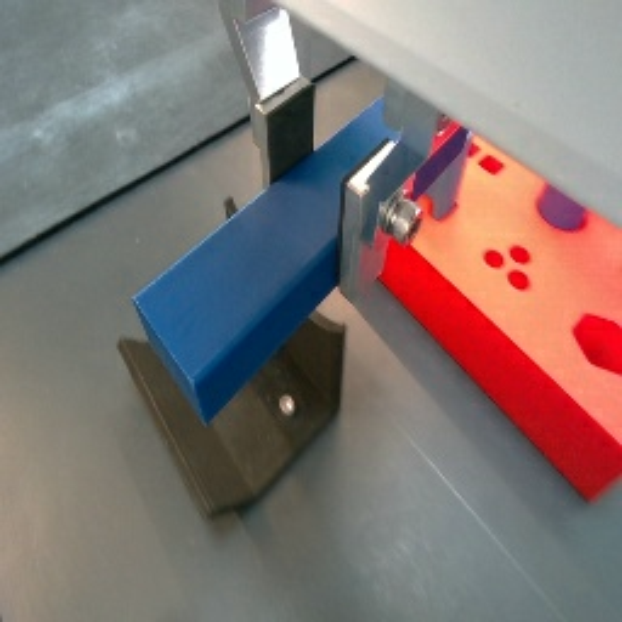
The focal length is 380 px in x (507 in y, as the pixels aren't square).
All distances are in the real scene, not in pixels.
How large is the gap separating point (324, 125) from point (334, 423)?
0.293 m

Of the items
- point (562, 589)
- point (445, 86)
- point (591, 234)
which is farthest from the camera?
point (591, 234)

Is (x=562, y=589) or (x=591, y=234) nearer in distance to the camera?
(x=562, y=589)

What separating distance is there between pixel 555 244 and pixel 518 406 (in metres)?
0.099

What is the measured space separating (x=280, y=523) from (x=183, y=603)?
6.5cm

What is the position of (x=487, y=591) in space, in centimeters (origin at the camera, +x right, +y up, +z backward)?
(10.6, -12.2, -21.7)

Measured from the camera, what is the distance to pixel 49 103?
37.0 centimetres

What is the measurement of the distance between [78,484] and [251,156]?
0.295 meters

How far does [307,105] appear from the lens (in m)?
0.145

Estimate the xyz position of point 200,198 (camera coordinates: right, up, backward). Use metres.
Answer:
(-0.108, 0.088, -0.395)

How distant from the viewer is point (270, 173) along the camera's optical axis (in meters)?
0.149

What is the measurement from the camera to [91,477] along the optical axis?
25.6 cm

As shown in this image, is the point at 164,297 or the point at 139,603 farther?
the point at 139,603

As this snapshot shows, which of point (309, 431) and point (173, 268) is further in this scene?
point (309, 431)

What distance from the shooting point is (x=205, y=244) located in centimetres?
13.1

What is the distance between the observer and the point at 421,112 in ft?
0.376

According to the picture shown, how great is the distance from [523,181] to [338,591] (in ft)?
0.918

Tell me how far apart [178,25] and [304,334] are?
33.8 centimetres

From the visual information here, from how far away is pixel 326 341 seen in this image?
234 mm

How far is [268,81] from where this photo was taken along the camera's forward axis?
0.449 ft

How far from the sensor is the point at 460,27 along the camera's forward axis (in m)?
0.063

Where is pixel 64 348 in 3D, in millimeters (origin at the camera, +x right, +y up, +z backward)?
(-196, -23, -307)

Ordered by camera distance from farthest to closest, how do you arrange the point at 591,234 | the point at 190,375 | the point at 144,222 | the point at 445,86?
1. the point at 144,222
2. the point at 591,234
3. the point at 190,375
4. the point at 445,86
